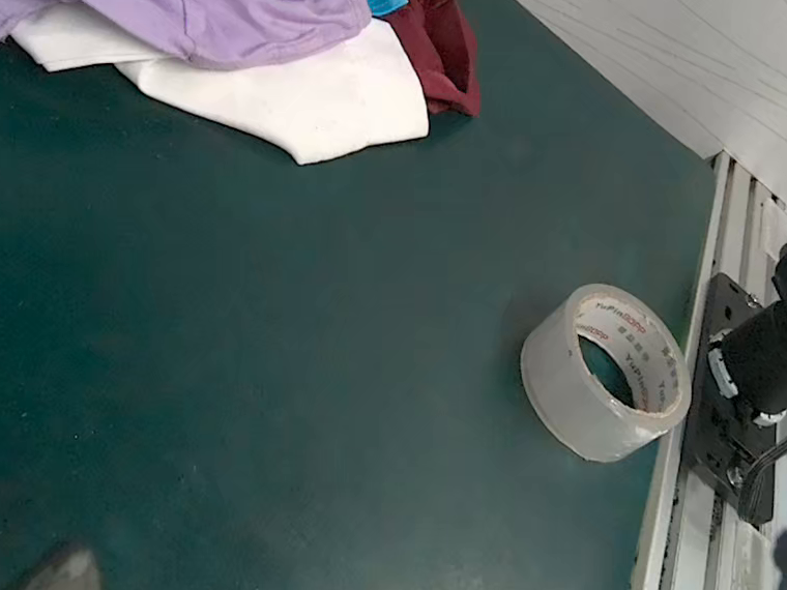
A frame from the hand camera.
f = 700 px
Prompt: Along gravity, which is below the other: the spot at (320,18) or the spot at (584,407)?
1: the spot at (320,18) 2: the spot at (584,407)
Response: 2

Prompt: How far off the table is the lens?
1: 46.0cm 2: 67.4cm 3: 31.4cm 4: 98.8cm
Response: 3

